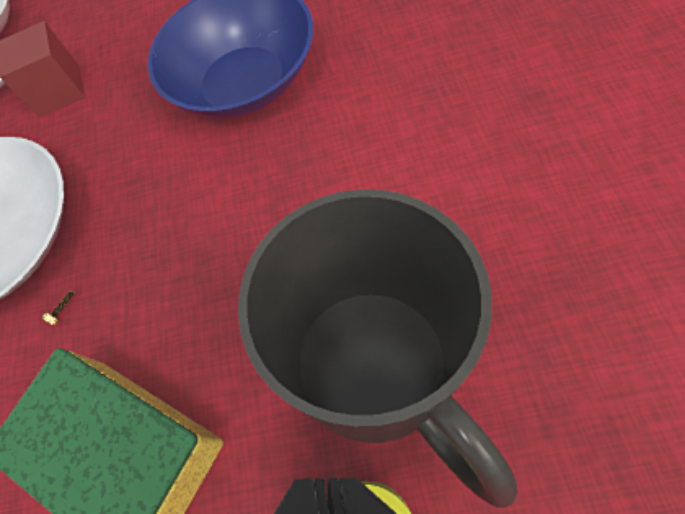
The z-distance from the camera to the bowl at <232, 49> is 0.327 meters.
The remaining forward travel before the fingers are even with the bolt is 0.167 meters.
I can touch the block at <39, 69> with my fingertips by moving 0.185 meters to the left, 0.184 meters up and 0.233 meters forward.
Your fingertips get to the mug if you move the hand 0.037 meters to the right, 0.020 meters up and 0.122 meters forward.
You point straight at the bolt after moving 0.149 meters to the left and 0.023 meters up.
